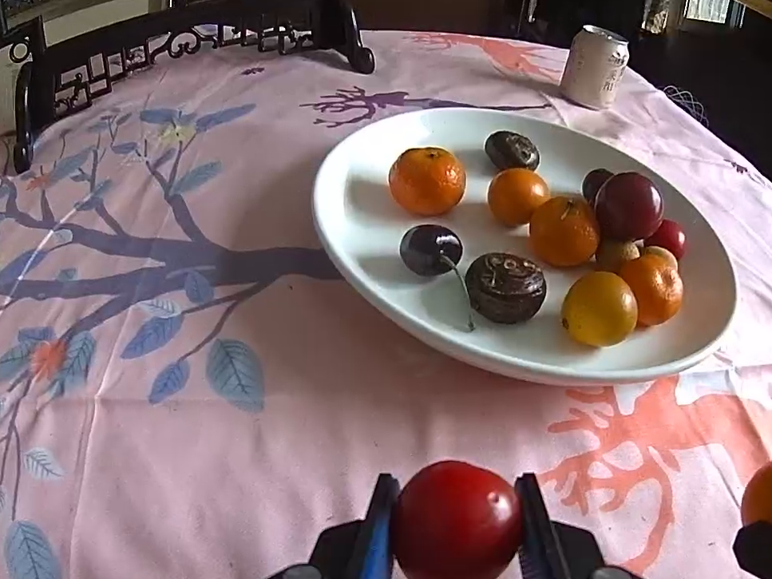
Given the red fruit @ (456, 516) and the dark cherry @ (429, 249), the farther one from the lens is the dark cherry.
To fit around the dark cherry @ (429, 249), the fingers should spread three centimetres.
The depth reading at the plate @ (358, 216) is twenty-seven centimetres.
